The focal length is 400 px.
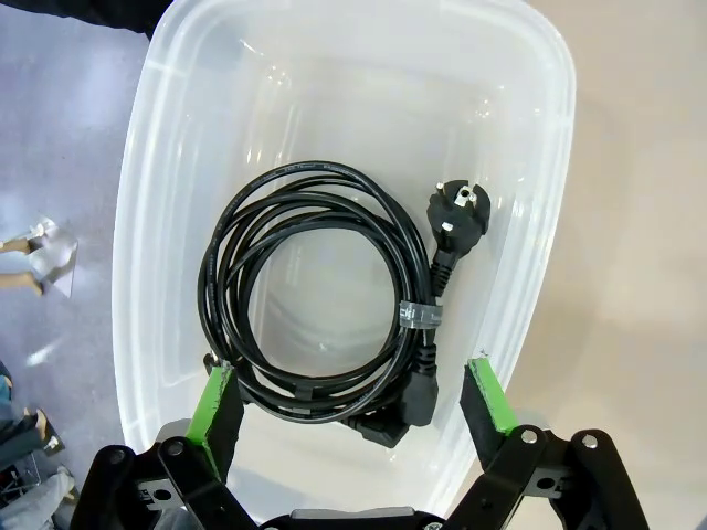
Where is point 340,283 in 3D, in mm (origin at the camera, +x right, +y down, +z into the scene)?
(-8, 8, 289)

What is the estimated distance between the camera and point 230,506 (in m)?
0.073

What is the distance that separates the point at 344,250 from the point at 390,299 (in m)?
0.048

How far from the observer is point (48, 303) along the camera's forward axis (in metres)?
1.656

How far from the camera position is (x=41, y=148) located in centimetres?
146.3

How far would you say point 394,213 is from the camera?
0.772ft

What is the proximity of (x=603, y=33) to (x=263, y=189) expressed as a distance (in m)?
0.280

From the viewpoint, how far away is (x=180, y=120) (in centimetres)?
20.8

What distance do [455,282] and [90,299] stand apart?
5.970 ft

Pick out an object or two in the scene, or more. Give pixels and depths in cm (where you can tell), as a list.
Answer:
- bin (563, 133): 14.5 cm
- small clear tie (421, 314)
- round plug (458, 211): 21.9 cm

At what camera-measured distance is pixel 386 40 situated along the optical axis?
0.194 meters

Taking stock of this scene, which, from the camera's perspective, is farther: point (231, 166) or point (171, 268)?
point (231, 166)

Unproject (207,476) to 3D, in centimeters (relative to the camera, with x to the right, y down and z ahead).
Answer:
(-3.4, 4.8, 8.2)

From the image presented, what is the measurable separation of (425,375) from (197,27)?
244 millimetres

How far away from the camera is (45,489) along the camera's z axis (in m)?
1.757

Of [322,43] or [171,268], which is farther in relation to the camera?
[171,268]

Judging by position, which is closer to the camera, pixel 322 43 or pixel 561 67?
pixel 561 67

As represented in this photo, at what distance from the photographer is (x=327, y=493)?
34.0 cm
